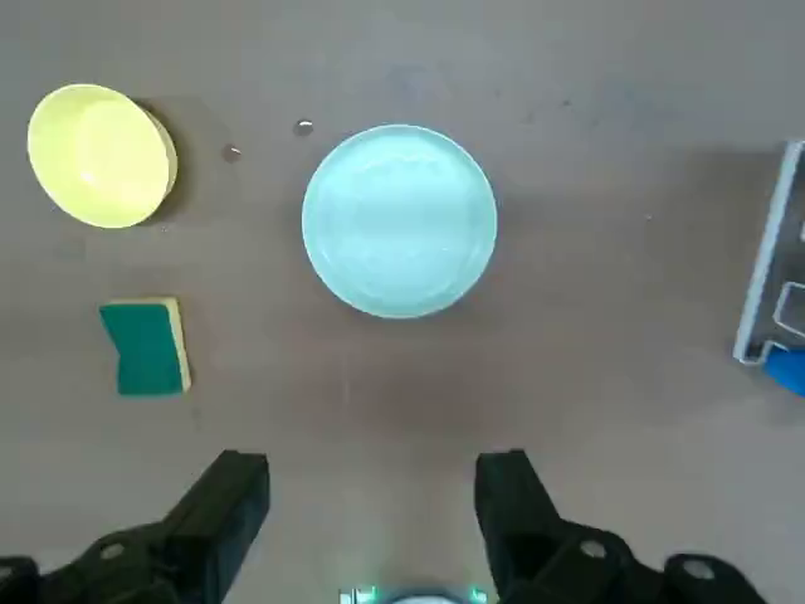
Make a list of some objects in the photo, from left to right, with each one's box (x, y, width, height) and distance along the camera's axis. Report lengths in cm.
- yellow bowl: [28, 84, 149, 144]; 45.1 cm
- green sponge: [99, 298, 92, 97]; 49.0 cm
- light blue plate: [302, 125, 195, 193]; 47.4 cm
- metal dish rack: [733, 141, 72, 224]; 50.0 cm

